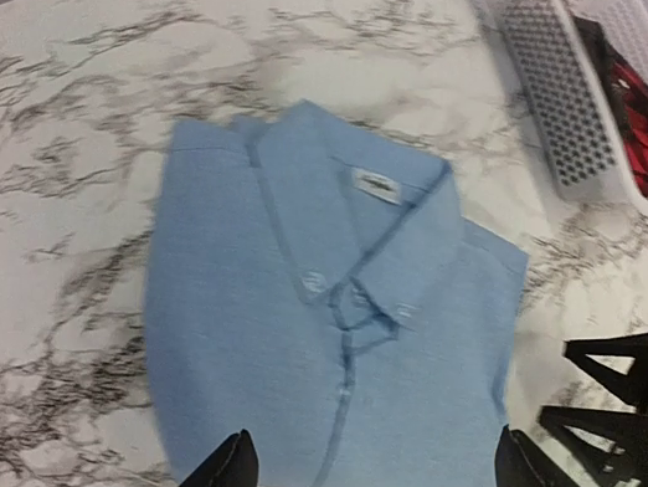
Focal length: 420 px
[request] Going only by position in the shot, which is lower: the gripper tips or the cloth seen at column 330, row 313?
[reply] The gripper tips.
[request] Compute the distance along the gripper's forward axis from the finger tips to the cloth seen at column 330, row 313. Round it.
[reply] Approx. 13 centimetres.
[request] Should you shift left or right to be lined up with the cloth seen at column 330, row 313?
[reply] Left.
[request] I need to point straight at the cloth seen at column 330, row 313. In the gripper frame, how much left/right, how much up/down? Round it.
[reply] Left: 3 centimetres; down: 5 centimetres.
